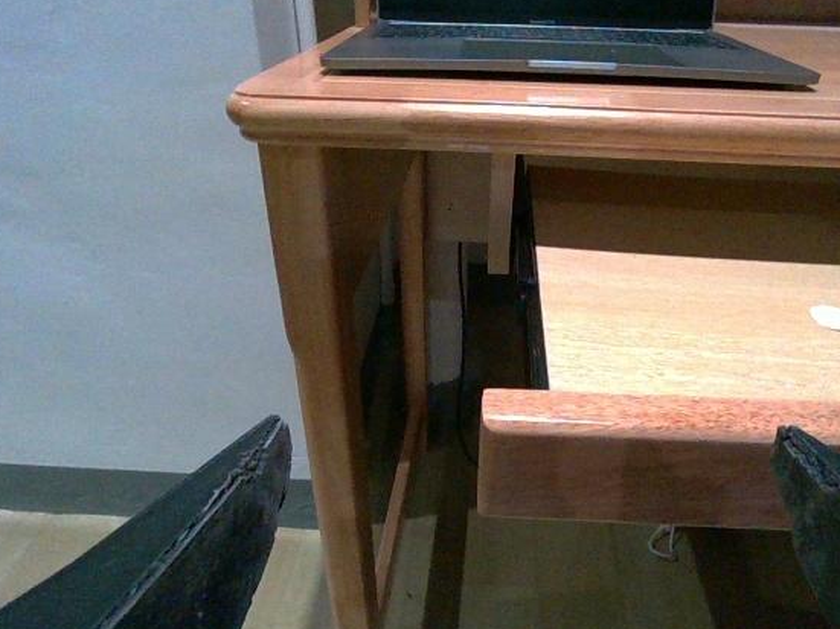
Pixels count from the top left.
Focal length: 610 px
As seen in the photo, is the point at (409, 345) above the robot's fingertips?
Yes
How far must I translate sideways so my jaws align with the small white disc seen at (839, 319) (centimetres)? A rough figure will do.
17 right
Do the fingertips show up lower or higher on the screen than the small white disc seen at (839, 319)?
Lower
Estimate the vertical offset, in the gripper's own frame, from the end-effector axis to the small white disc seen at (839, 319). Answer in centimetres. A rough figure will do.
8 down
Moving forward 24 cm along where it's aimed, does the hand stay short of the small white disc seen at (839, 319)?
No
